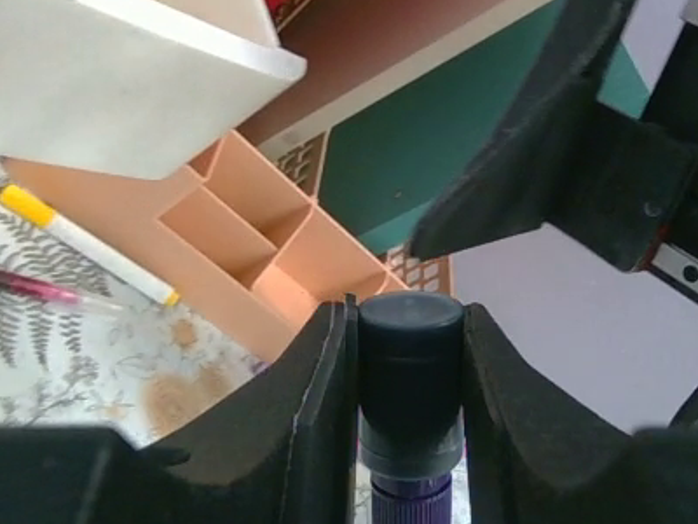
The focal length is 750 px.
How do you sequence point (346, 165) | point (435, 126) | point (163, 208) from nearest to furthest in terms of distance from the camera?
point (163, 208)
point (435, 126)
point (346, 165)

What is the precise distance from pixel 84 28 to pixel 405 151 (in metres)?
0.39

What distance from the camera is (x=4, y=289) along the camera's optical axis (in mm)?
416

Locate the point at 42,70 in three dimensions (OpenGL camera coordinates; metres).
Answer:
(-0.090, 0.057, -0.226)

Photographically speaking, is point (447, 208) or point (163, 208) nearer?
point (447, 208)

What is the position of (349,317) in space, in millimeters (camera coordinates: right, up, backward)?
(1, -9, -133)

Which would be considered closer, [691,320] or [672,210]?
[672,210]

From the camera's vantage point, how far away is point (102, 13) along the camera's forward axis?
21.3 centimetres

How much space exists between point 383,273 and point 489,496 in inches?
18.76

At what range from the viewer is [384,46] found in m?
0.49

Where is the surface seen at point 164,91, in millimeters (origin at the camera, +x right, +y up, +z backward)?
(-62, 58, -258)

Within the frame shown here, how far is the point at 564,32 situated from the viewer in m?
0.23

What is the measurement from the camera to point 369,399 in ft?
0.45

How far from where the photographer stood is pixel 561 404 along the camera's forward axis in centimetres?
9.0

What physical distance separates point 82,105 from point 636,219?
187 mm

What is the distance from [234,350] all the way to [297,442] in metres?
0.46

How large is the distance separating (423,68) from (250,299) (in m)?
0.19

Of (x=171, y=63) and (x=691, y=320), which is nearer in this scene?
(x=171, y=63)

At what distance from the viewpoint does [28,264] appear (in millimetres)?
438

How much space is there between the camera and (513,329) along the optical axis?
811 mm

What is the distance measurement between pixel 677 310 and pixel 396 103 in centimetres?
35.6

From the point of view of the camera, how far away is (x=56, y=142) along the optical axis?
0.861 ft

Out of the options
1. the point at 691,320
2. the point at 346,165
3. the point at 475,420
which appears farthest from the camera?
the point at 691,320
